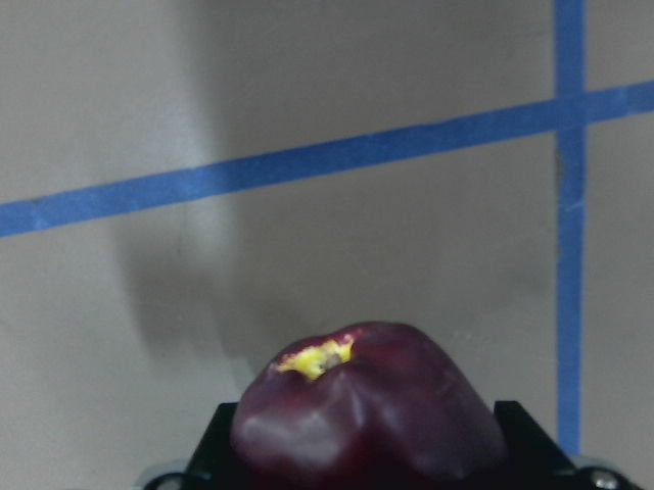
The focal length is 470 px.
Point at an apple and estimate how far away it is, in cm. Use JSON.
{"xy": [364, 405], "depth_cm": 13.8}
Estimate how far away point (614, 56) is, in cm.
14.9
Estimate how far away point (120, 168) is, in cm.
14.3
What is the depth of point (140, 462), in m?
0.177
